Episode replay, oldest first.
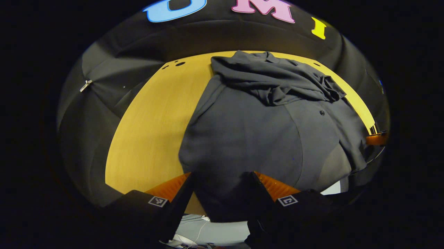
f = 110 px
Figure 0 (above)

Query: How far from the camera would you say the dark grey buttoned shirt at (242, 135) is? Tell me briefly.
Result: Roughly 182 millimeters.
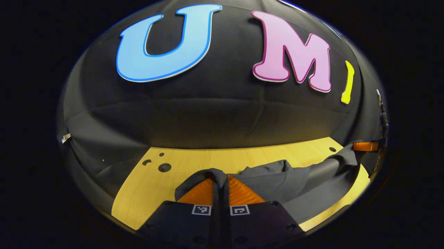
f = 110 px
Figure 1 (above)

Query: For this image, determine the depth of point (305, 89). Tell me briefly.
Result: I'd say 277 millimeters.
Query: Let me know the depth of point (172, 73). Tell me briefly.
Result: Looks like 237 millimeters.
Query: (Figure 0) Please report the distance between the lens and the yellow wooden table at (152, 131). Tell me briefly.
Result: Its depth is about 217 millimeters.
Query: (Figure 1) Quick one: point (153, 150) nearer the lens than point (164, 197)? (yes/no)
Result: No
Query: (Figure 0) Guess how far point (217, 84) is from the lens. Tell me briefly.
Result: About 267 millimeters.
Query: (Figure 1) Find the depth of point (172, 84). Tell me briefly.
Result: It's about 261 millimeters away.
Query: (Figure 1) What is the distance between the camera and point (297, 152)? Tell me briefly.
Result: Around 419 millimeters.
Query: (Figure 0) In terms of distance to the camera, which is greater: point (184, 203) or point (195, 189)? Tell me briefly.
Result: Point (195, 189), I'd say.
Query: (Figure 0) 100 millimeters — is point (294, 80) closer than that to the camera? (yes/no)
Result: No
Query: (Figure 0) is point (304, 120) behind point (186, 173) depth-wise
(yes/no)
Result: Yes
